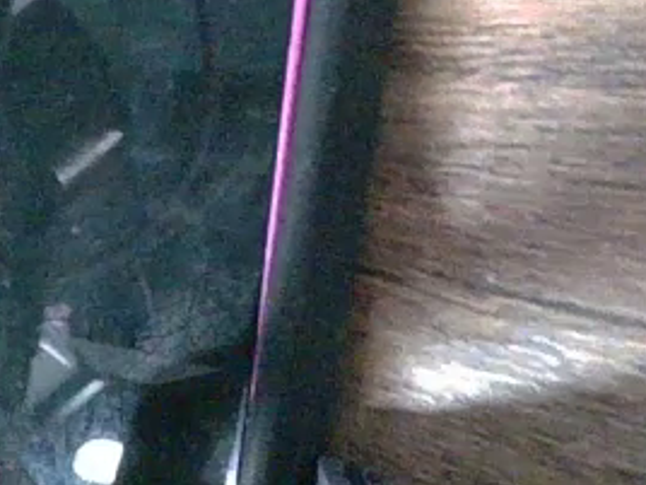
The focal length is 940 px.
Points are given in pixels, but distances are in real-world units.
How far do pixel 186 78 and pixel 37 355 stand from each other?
0.125 ft

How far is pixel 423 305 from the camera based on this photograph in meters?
0.094

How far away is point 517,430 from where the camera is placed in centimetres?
9.0

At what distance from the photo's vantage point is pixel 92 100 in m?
0.094

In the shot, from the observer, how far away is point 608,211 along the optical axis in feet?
0.273

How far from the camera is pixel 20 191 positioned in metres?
0.102

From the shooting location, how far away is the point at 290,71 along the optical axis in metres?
0.082

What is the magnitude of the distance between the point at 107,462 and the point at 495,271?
0.147 feet

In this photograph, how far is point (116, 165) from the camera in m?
0.093

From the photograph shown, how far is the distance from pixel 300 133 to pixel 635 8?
29 mm

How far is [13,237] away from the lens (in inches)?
4.07

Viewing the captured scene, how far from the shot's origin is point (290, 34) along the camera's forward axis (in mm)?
81

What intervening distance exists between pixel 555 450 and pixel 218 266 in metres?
0.034

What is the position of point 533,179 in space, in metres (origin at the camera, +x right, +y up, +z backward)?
(0.018, 0.006, -0.086)

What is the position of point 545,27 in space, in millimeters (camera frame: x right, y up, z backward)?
(19, 19, -84)

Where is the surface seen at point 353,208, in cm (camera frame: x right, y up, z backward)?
(0.3, 0.3, -9.2)
